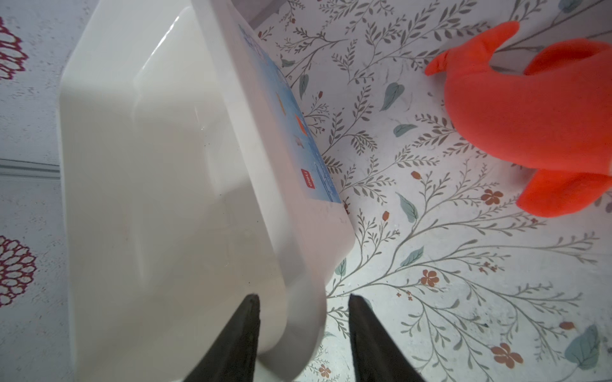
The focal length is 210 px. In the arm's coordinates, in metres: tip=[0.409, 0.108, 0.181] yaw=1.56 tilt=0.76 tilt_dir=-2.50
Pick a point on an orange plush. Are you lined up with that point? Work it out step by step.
Orange plush: pixel (530, 115)
Where the gripper would land if lowered straight down: (302, 307)
Gap right in the image ≈ 0.113 m
Gap up in the image ≈ 0.098 m
Image right, in the arm's axes = (cos(yaw), sin(yaw)) = (cos(1.56), sin(1.56)) = (0.011, 1.000)
Image up, in the arm's axes = (-sin(yaw), cos(yaw)) = (-1.000, 0.011)
Move = gap right * image right + gap up * image up = 0.113 * (0.011, 1.000) + 0.098 * (-1.000, 0.011) = (-0.097, 0.114) m
Goal = tip + move = (0.409, 0.108) + (-0.097, 0.114) = (0.312, 0.222) m
Length of the move = sqrt((-0.097)^2 + 0.114^2) = 0.150 m
Lined up (within 0.02 m)? 0.150 >= 0.02, so no
